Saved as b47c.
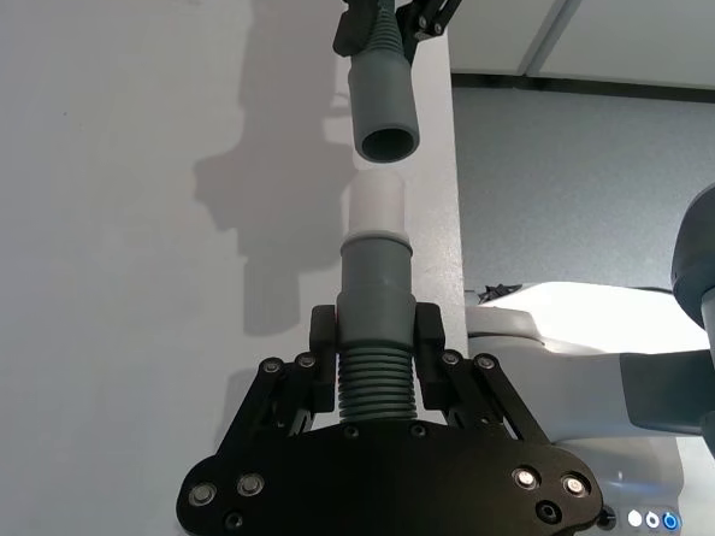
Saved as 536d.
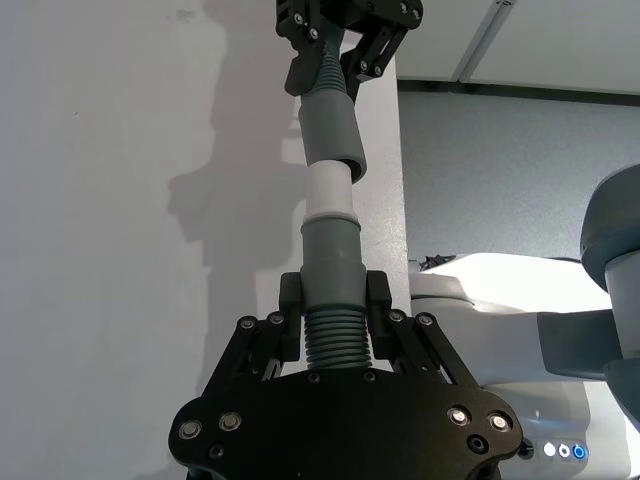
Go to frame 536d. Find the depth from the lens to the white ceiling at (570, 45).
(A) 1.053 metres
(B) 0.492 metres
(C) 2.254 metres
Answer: A
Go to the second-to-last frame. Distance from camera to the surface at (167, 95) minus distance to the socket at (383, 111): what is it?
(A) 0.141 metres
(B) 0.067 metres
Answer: A
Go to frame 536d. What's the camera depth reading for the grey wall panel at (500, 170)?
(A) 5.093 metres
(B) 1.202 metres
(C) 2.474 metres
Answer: B
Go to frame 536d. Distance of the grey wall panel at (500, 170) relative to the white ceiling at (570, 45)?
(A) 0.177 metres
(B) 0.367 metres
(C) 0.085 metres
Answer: B
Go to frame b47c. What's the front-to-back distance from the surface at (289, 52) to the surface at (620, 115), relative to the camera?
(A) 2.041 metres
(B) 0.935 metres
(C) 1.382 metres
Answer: B
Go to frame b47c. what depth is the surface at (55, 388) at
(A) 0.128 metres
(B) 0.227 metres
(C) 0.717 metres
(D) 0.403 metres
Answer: B
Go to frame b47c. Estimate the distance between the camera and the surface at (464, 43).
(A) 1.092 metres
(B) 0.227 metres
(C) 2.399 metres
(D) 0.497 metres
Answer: A
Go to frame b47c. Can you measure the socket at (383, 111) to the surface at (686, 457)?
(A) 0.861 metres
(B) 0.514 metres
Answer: A
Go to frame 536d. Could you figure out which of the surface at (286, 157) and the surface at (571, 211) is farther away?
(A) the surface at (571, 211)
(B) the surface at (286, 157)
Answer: A
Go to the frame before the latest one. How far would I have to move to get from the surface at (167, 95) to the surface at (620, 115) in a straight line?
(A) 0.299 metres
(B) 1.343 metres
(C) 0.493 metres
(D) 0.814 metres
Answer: B
